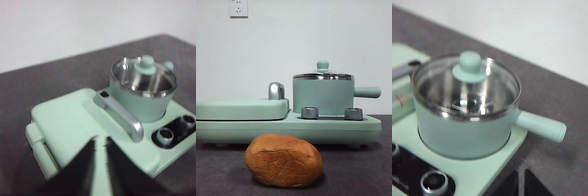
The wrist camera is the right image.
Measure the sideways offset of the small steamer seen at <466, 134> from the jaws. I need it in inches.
Roughly 2.9in to the left.
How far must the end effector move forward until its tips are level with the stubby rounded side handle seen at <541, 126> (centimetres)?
22.1cm from the fingertips.
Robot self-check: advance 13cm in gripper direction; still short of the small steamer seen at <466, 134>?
yes
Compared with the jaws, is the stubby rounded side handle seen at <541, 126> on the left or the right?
Right for the stubby rounded side handle seen at <541, 126>.
